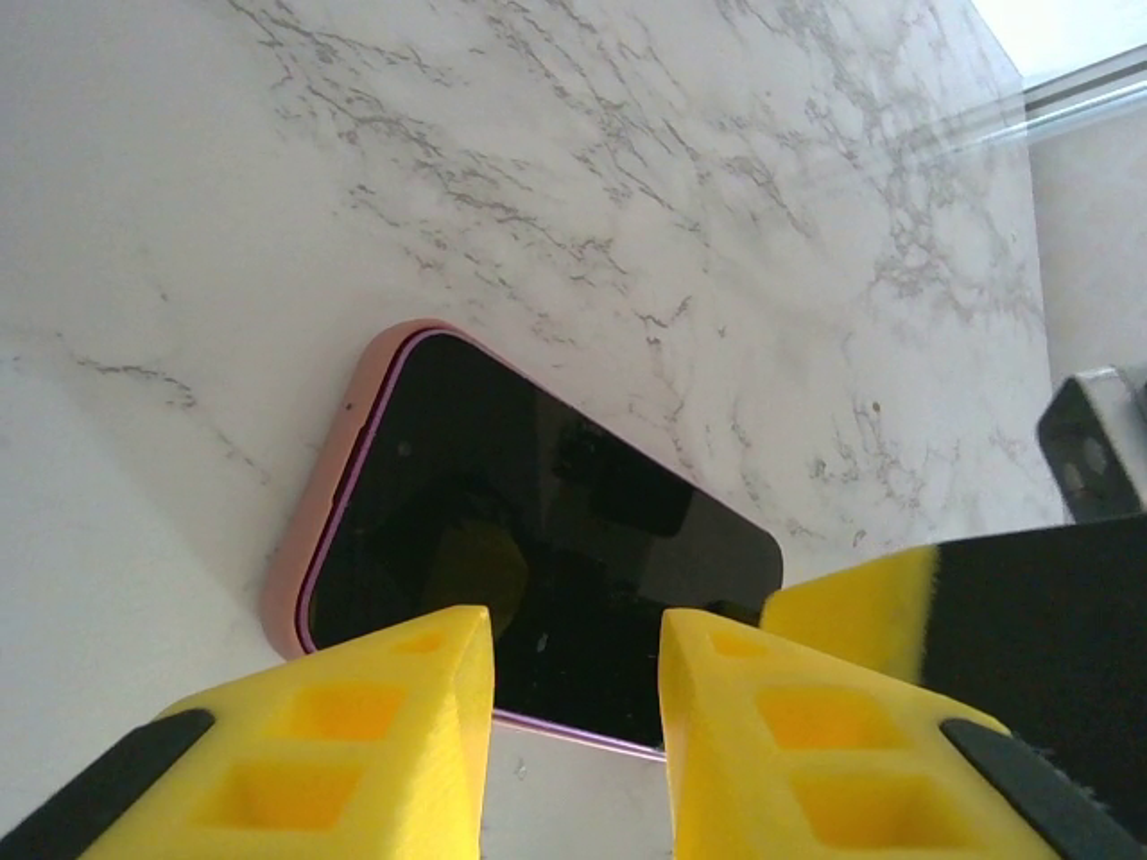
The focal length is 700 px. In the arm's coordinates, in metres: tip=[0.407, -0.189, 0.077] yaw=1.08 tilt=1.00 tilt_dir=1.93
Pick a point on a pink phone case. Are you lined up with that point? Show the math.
Pink phone case: pixel (300, 554)
Going straight down, the gripper lands at: (374, 614)
Gap right in the picture ≈ -0.014 m
Gap up in the picture ≈ 0.011 m
Picture right, in the arm's axes = (cos(yaw), sin(yaw)) = (cos(1.08), sin(1.08)) = (0.471, 0.882)
Picture up, in the arm's axes = (-sin(yaw), cos(yaw)) = (-0.882, 0.471)
Move = gap right × picture right + gap up × picture up = -0.014 × (0.471, 0.882) + 0.011 × (-0.882, 0.471) = (-0.016, -0.007) m
New position = tip + move = (0.407, -0.189) + (-0.016, -0.007) = (0.391, -0.196) m
Length of the move = √((-0.016)² + (-0.007)²) = 0.017 m
Lined up (within 0.02 m)? 0.017 < 0.02, so yes
